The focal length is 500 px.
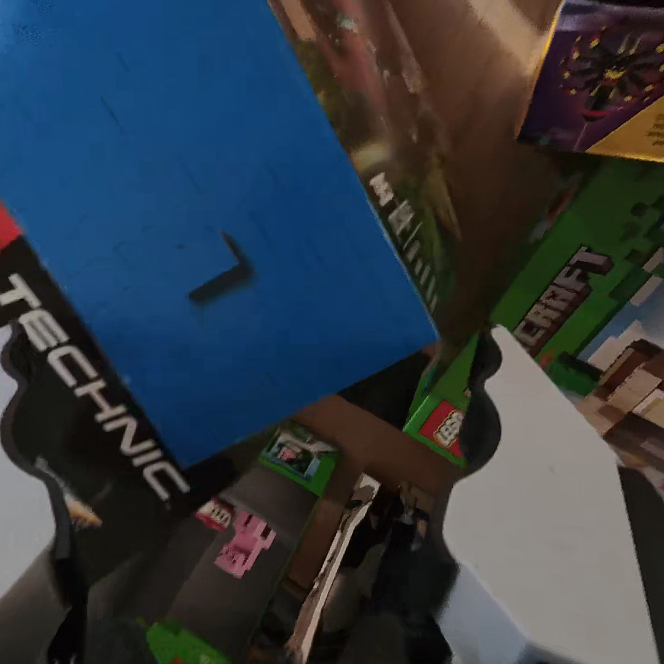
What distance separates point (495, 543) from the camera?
72 millimetres

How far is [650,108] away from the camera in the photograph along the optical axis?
0.181m

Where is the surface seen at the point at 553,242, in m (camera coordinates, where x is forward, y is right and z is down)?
(0.272, 0.103, -0.042)

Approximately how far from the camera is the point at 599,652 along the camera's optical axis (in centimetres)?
6.1

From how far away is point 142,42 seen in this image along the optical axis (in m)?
0.106

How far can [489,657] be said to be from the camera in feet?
0.205

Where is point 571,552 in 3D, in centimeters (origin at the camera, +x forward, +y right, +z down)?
(7.3, 3.1, 3.1)

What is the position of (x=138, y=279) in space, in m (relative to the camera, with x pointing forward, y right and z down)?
(0.119, -0.051, -0.013)

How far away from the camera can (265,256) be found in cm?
11.9

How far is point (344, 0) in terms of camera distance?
0.182m

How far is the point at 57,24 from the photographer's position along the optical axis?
4.08 inches

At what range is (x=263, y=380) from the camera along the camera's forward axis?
127 mm
